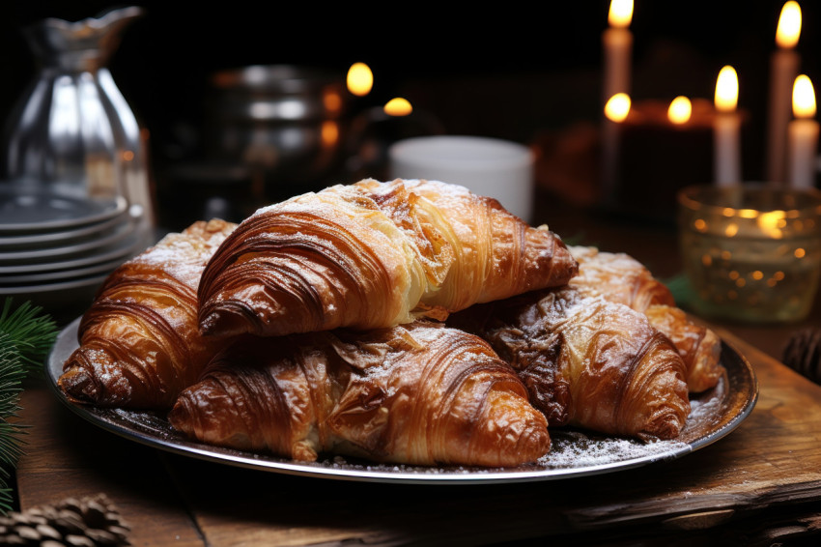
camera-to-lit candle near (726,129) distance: 39.1 in.
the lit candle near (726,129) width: 0.7 in.
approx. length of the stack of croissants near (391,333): 10.8 in.
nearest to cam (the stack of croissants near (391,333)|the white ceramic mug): The stack of croissants.
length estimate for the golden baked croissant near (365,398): 5.8 in.
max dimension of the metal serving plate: 11.2 in.
